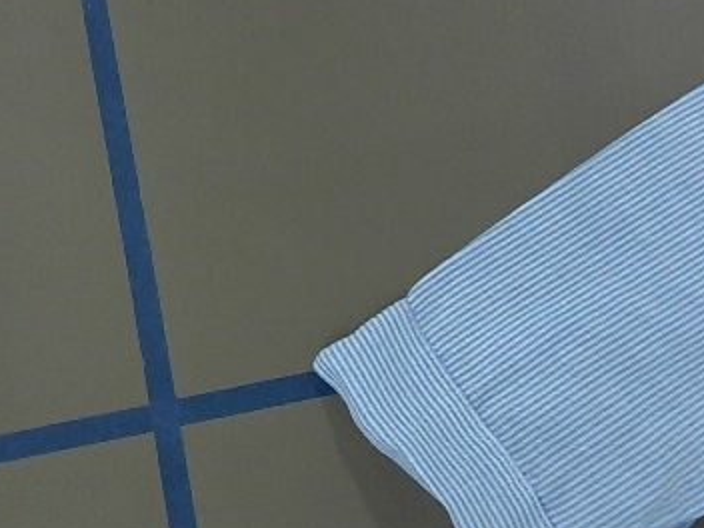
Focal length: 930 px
Q1. Checking: how far is the spot at (555, 357) from my camera right now in centimetres? Round it. Number only.
A1. 34

Q2. Can you tell how far the spot at (145, 519) is from the camera in centimetres? Round it. Number only.
A2. 34

Q3. What is the depth value of the spot at (19, 469) in centimetres? Round it. Number only.
A3. 34

